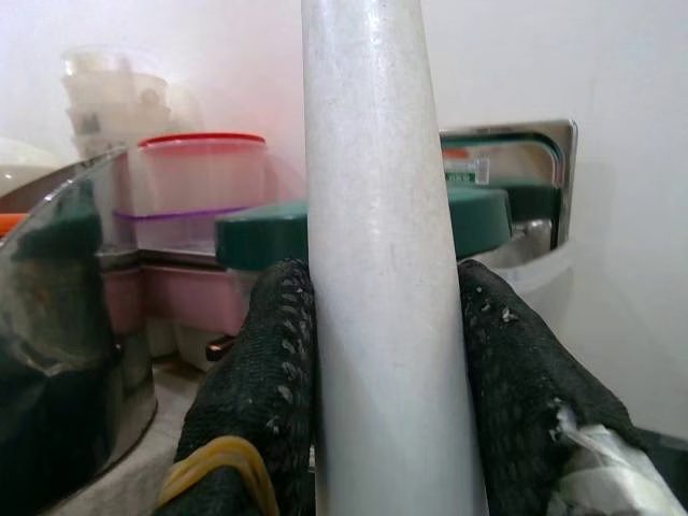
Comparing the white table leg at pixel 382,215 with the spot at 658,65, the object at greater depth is the spot at 658,65.
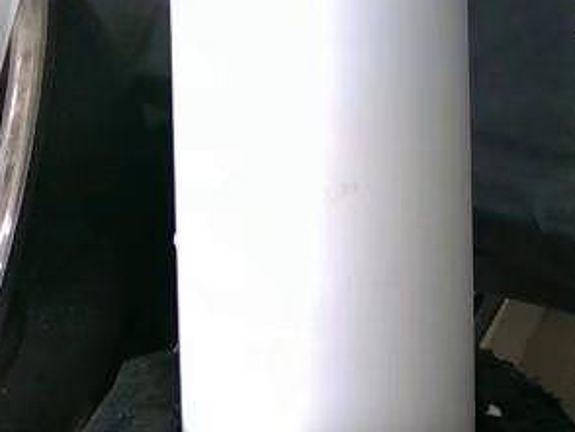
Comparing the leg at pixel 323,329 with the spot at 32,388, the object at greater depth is the spot at 32,388.
